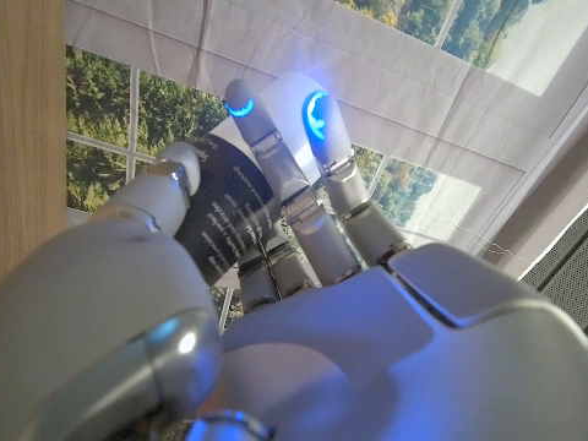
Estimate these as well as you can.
Point (x=566, y=259): less than 1600 millimetres from camera? (yes/no)
yes

Guess how far point (x=573, y=173) is from the lens. Use mm. No need to be exact. Reply in plain English.
It's about 480 millimetres away.

Is the camera more than 900 millimetres away from point (x=163, y=63)? (yes/no)
no

Say the depth of point (x=216, y=120). Use mm. No need to be exact. Reply in plain English.
It's roughly 416 millimetres from the lens.

What's the range from the camera to point (x=371, y=123)? Use mm. No need to be exact. Reply in plain English.
Maybe 431 millimetres.

Find the real distance, not the image one, between point (x=573, y=173) and point (x=49, y=55). Use mm. No need to be exact. Reply in plain English.
They're about 810 millimetres apart.

